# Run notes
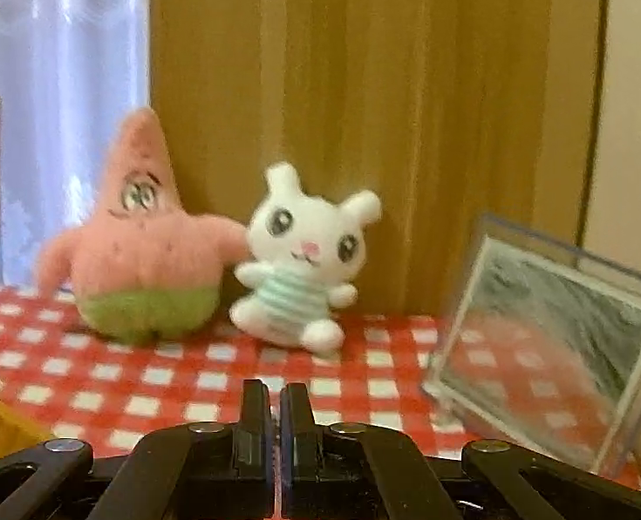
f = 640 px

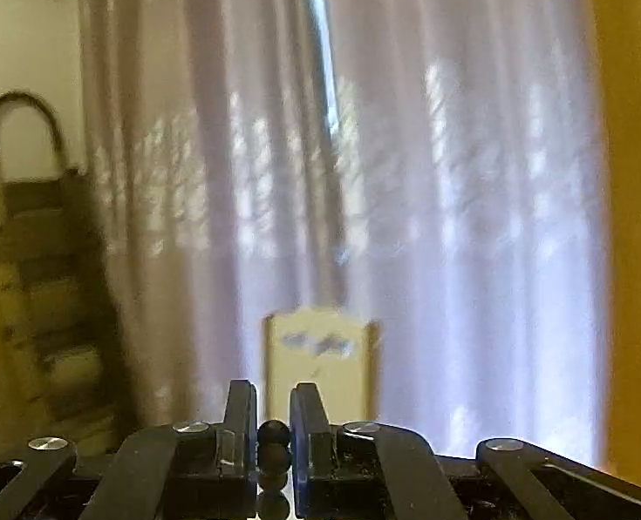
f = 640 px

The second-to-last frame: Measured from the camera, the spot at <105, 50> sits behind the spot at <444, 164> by 81.5 cm.
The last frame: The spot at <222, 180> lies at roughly 195.3 cm from the camera.
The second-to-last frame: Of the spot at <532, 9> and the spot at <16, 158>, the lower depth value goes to the spot at <532, 9>.
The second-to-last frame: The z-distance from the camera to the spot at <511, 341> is 52.1 cm.
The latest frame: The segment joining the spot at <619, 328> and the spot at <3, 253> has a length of 196.7 cm.
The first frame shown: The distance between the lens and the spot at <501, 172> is 70.9 cm.
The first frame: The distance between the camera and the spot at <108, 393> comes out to 58.6 cm.
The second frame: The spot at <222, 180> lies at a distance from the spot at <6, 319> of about 87.1 cm.
